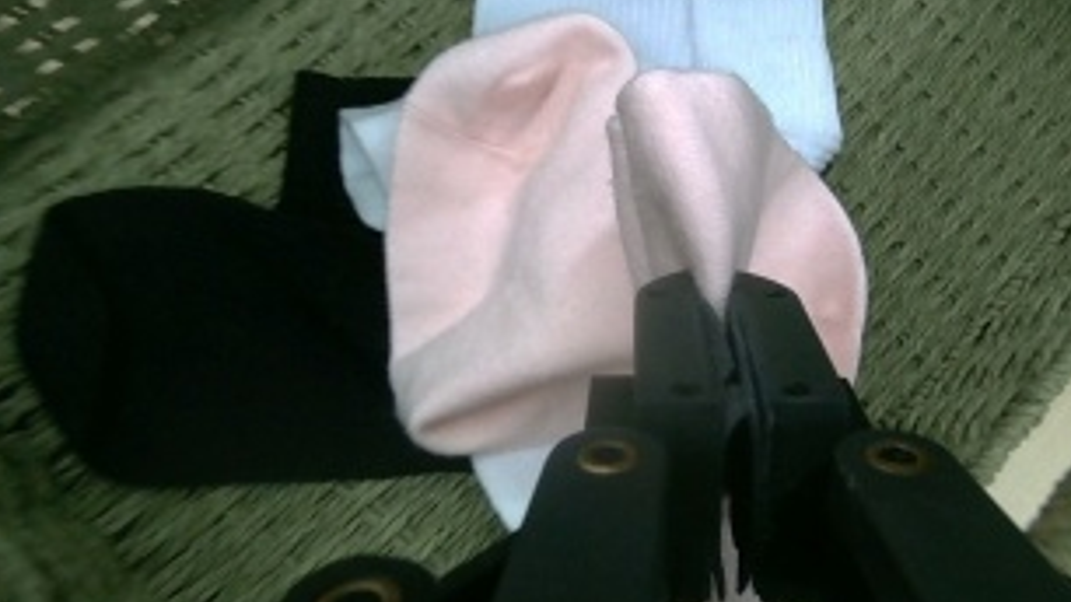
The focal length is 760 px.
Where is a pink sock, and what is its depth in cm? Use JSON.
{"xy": [509, 271], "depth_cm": 17.9}
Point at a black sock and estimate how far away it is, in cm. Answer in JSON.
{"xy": [173, 330], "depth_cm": 20.0}
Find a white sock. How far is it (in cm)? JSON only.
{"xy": [666, 1], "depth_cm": 24.1}
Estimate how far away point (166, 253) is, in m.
0.199
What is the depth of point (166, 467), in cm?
19.7
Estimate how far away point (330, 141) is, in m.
0.217
